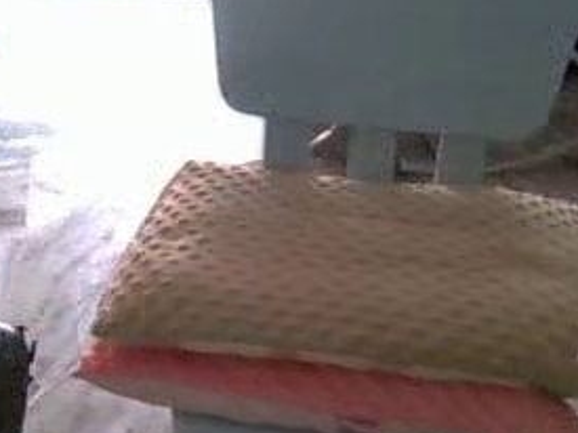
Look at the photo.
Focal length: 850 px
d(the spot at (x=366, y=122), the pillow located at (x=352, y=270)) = 21.1 centimeters
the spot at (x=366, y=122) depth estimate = 91.2 centimeters
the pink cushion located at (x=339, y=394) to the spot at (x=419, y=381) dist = 6.6 centimeters
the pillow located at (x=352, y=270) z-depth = 75.9 centimeters
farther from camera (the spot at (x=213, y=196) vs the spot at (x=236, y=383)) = the spot at (x=213, y=196)
